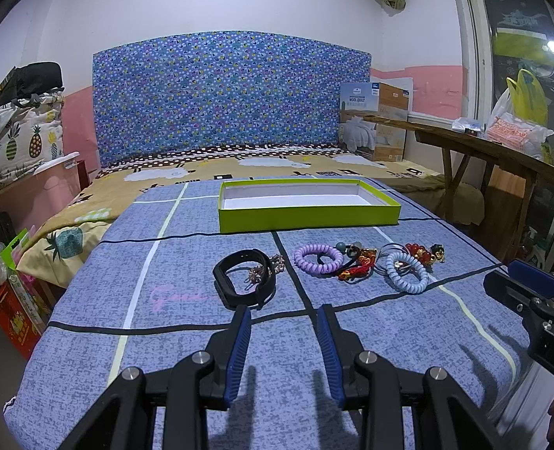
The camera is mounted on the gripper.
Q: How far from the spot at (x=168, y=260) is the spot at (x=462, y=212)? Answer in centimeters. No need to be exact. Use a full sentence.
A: From the spot at (x=462, y=212) to the spot at (x=168, y=260) it is 122 centimetres.
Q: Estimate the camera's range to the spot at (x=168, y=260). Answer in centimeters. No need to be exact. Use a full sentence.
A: The camera is separated from the spot at (x=168, y=260) by 25 centimetres.
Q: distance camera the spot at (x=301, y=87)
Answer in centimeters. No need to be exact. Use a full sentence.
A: In this image, the depth of the spot at (x=301, y=87) is roughly 146 centimetres.
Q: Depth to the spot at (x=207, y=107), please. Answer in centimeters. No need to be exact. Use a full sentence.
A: Measured from the camera, the spot at (x=207, y=107) is 135 centimetres away.
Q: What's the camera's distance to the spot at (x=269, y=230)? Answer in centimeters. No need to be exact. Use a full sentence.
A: The range from the camera to the spot at (x=269, y=230) is 33 centimetres.
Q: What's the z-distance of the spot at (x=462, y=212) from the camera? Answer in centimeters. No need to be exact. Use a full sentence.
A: The spot at (x=462, y=212) lies at roughly 92 centimetres from the camera.
